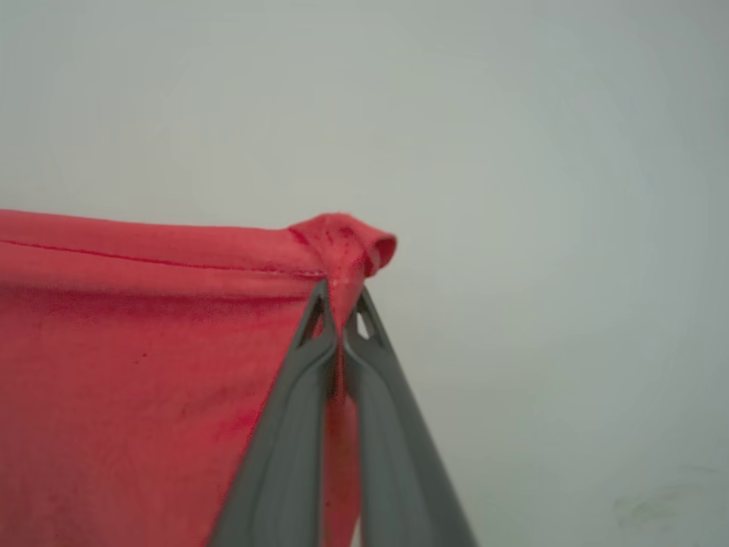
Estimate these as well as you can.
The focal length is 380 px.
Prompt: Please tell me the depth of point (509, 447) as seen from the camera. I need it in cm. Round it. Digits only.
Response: 36

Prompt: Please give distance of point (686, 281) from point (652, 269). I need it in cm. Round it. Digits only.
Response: 3

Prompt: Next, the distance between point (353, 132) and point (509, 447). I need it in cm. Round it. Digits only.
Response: 32

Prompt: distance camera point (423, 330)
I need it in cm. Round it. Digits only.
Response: 32

